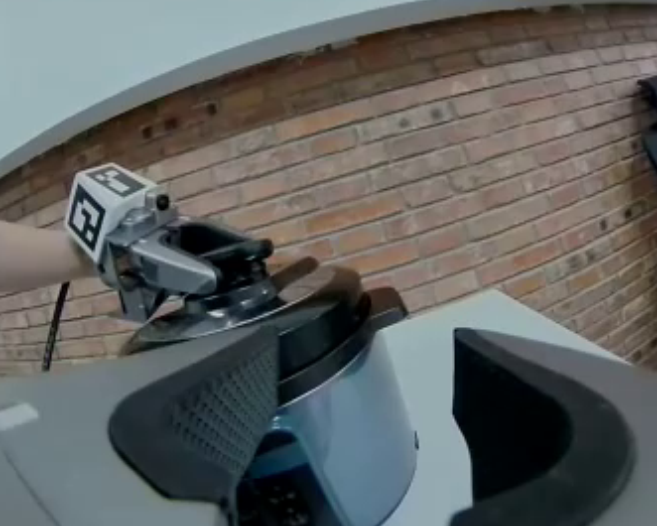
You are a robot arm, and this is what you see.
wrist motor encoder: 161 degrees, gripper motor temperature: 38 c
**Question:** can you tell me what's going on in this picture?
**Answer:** a gripper with marker patterns on it is at the lid of a shiny round cooker-like pot on a white table, with a brick wall behind and another gripper's dark fingers up close.

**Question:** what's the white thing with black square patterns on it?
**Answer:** a block with printed fiducial markers

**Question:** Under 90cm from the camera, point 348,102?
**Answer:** yes

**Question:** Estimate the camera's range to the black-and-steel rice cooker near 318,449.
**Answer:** Approximately 20.1cm.

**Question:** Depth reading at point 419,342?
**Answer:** It's about 59.5cm away.

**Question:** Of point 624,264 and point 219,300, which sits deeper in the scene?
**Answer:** point 624,264

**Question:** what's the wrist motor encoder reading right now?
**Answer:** the wrist motor encoder reads 161 degrees.

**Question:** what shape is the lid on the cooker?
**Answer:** the lid is round.

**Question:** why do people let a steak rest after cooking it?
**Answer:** resting helps the meat hold on to its juices when you cut it.

